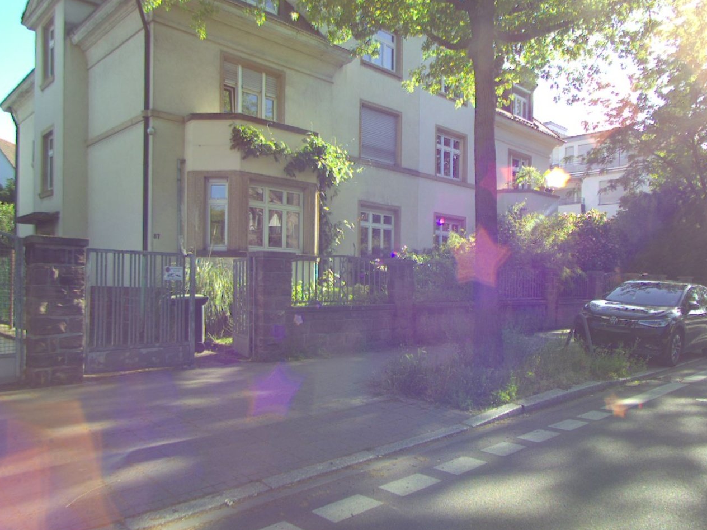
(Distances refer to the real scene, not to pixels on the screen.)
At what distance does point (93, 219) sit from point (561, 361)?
42.7 feet

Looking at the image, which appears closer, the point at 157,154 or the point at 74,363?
the point at 74,363

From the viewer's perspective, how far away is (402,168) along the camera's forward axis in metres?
19.3

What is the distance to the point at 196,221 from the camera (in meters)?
12.4

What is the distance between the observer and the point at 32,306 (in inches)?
267

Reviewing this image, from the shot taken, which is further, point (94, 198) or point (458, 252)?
point (94, 198)

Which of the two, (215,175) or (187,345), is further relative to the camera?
(215,175)

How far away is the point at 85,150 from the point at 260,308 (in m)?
10.1

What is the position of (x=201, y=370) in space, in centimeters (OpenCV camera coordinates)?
(-221, 147, 794)

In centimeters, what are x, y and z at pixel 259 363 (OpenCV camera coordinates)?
(-149, 150, 872)

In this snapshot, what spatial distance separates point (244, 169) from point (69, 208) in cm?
602

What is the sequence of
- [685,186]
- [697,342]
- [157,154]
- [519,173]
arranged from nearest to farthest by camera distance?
[697,342], [157,154], [519,173], [685,186]

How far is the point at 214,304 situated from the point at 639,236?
2284 centimetres

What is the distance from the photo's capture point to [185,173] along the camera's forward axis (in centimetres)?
1357

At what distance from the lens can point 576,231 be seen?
21605 mm

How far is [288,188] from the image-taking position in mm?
14569

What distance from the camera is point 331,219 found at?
55.7 ft

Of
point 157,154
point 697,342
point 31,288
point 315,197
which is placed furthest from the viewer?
point 315,197

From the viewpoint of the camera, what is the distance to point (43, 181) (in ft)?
56.2

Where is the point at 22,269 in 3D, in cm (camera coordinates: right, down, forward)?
(-414, 6, 682)

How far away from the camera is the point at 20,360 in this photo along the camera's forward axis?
7.26 meters

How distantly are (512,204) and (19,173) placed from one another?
19847 mm

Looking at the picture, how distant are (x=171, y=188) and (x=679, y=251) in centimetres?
2384
